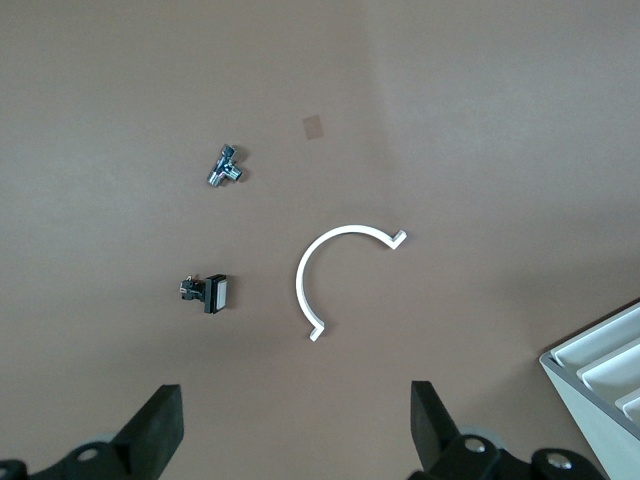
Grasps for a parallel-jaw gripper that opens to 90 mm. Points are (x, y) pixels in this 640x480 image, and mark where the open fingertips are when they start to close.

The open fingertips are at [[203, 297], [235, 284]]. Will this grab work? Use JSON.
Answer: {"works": true}

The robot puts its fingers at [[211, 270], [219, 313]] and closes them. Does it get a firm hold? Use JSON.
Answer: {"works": true}

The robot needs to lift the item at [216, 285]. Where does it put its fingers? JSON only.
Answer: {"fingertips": [[203, 291], [234, 292]]}

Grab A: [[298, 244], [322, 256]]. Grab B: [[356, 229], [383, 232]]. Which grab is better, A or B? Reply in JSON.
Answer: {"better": "A", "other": "too_narrow"}

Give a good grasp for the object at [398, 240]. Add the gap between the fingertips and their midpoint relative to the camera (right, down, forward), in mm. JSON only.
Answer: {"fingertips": [[304, 241], [321, 255]], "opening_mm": 31, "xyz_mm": [-14, 5, 548]}

